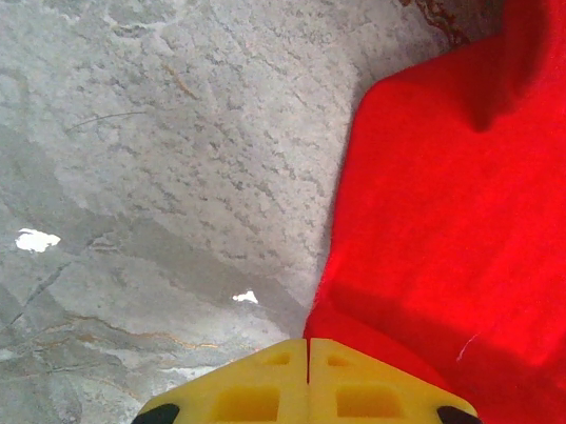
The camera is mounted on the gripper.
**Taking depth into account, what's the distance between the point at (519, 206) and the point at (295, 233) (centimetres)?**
I'd say 8 centimetres.

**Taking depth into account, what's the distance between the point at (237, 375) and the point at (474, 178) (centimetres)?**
I'd say 10 centimetres.

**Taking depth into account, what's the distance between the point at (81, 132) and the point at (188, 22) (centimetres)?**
I'd say 4 centimetres.

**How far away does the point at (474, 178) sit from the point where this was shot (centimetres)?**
13 centimetres or so.

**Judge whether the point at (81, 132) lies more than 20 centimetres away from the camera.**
No.

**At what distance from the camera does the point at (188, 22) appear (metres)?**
About 0.10 metres.

